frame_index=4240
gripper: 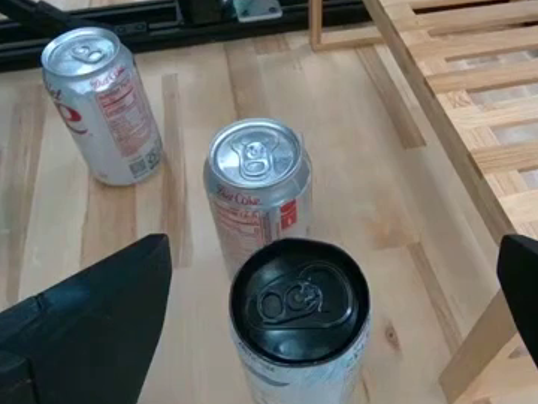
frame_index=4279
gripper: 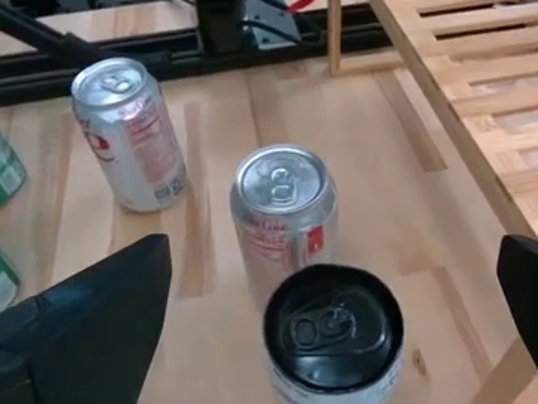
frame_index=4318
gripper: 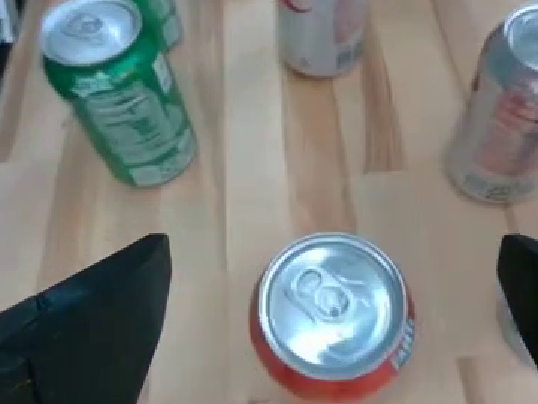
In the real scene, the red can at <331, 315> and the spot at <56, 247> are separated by 233 mm, point to point.
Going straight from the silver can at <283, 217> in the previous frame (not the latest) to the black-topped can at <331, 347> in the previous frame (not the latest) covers 101 mm.
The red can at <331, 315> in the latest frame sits 177 mm from the camera.
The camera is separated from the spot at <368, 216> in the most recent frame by 325 mm.
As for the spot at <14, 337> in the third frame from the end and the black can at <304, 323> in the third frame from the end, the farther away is the black can at <304, 323> in the third frame from the end.
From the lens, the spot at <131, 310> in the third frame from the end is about 88 mm away.
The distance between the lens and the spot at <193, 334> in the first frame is 348 mm.
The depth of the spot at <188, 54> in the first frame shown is 539 mm.
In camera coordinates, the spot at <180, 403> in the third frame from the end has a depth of 322 mm.
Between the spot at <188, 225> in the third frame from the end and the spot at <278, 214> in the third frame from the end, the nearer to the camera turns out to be the spot at <278, 214> in the third frame from the end.
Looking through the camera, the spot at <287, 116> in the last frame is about 372 mm away.
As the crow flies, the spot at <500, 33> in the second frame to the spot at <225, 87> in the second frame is 321 mm.
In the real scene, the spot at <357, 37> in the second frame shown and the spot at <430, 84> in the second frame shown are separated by 315 mm, point to point.
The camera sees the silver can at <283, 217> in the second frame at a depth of 273 mm.
